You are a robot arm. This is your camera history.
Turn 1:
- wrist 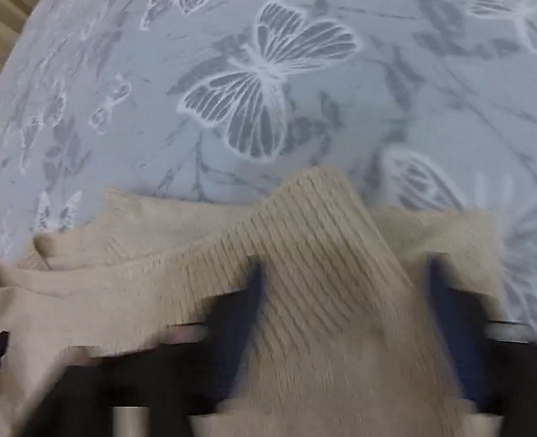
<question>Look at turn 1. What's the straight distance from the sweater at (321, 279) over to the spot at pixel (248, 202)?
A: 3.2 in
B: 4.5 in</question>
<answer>A</answer>
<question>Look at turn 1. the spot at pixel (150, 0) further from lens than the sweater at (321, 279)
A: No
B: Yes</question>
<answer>B</answer>
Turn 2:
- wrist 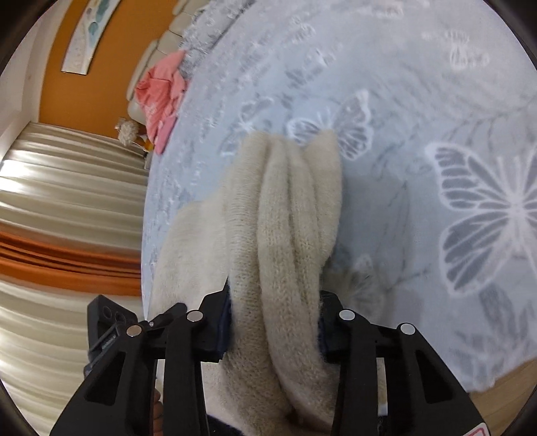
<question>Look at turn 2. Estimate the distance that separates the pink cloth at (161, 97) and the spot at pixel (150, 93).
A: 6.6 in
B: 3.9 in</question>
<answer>A</answer>
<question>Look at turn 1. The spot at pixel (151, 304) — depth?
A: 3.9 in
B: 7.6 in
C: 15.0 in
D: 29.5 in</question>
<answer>B</answer>
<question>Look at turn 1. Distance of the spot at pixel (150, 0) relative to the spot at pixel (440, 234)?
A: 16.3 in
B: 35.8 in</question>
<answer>A</answer>
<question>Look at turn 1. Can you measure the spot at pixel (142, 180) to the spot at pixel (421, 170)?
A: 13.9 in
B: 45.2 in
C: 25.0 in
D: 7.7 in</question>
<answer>D</answer>
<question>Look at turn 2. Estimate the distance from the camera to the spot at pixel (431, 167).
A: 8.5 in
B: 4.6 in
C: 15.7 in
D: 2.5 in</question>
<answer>B</answer>
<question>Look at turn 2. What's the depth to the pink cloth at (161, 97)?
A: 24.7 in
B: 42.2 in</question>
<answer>B</answer>
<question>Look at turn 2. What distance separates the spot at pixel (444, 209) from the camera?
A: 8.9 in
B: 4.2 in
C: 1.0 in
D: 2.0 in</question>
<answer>B</answer>
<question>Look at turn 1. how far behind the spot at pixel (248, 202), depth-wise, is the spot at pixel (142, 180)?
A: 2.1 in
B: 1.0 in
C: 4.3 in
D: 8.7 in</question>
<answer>A</answer>
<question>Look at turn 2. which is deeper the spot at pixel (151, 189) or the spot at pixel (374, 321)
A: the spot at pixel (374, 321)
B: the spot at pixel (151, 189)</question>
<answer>B</answer>
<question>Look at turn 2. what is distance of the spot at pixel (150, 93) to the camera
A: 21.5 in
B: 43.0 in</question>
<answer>B</answer>
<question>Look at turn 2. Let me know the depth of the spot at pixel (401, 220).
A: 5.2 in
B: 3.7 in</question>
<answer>A</answer>
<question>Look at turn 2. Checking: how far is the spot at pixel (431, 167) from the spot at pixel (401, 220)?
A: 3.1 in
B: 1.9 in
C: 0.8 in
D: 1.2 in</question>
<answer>B</answer>
